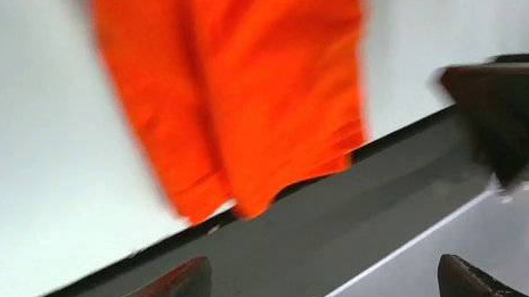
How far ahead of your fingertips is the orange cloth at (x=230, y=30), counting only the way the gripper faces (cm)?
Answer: approx. 12.7 cm
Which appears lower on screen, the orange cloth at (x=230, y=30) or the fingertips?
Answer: the fingertips
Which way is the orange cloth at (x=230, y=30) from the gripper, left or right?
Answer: left
